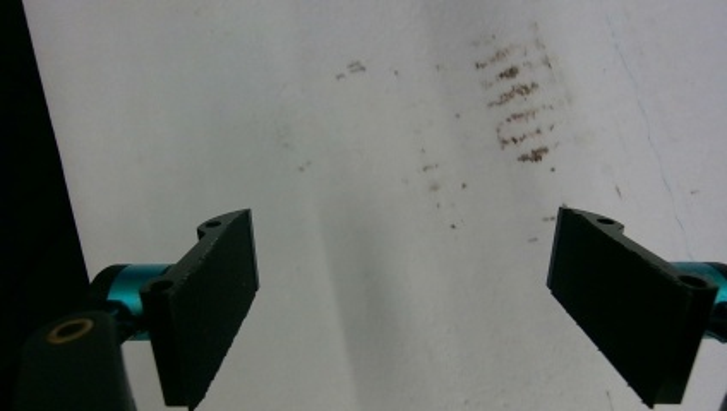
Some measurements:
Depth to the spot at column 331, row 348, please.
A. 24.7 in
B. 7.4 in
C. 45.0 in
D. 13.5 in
B
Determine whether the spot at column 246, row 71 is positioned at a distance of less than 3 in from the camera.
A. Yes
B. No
B
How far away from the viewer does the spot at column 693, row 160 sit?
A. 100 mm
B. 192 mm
B
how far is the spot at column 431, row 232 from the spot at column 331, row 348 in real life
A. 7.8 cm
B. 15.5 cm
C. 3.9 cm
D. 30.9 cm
A
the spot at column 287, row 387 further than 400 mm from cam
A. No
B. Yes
A
